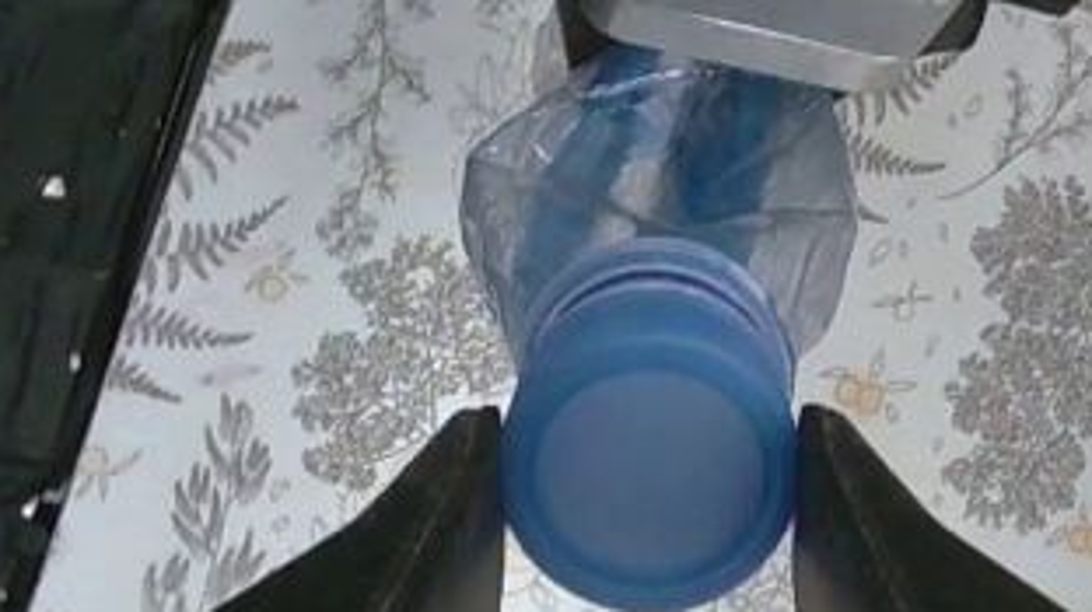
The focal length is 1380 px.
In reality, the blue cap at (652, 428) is 3 centimetres wide.
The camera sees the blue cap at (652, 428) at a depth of 14 centimetres.
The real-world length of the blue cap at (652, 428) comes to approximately 4 centimetres.
